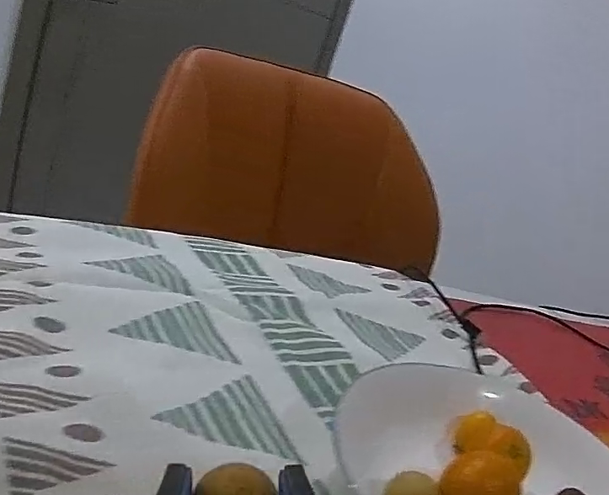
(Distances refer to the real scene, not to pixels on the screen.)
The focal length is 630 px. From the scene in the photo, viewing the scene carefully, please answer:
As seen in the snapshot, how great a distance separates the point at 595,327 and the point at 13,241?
701 millimetres

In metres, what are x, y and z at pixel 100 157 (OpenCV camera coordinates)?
(-0.562, -0.261, 1.681)

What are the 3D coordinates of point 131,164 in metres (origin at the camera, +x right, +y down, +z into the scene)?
(-0.485, -0.243, 1.731)

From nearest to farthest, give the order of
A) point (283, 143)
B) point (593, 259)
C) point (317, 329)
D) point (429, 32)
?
point (317, 329)
point (283, 143)
point (593, 259)
point (429, 32)

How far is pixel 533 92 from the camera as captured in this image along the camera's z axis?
1.179m

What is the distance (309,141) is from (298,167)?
0.042 metres

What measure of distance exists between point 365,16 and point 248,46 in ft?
1.150

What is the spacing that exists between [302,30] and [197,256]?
1434 millimetres

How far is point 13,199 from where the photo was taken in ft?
5.293

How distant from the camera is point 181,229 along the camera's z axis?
0.729m

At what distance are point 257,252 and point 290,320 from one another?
126 millimetres

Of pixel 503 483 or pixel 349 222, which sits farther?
pixel 349 222

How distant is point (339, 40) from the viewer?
72.84 inches

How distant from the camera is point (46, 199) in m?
1.656

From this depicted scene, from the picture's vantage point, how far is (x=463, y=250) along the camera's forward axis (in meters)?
1.315

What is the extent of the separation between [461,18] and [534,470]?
4.132ft

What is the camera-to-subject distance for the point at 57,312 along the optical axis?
0.355 m

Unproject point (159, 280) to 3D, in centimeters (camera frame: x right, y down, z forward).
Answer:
(-10.3, 2.3, 43.7)

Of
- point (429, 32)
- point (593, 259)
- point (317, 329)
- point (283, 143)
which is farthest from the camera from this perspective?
point (429, 32)

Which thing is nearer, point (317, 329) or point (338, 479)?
point (338, 479)

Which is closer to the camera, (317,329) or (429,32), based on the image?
(317,329)

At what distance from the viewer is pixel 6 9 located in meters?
1.412

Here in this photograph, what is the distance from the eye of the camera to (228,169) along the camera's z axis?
794 millimetres
